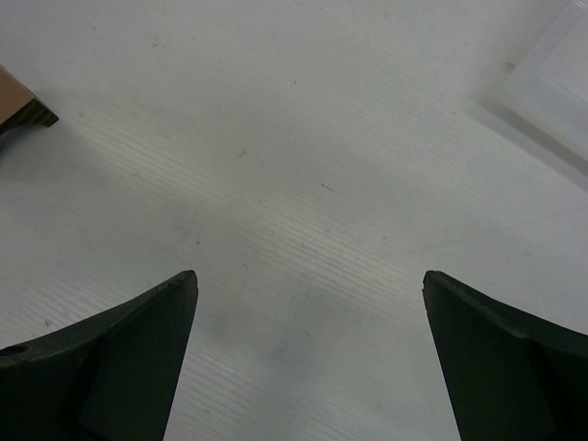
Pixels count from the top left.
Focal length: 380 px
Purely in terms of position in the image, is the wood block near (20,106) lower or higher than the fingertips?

higher

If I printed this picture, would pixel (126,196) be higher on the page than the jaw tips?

yes

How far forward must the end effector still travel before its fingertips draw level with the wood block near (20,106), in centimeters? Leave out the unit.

11.0

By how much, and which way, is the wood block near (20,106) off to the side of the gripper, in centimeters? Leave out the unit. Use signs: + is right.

-17.1

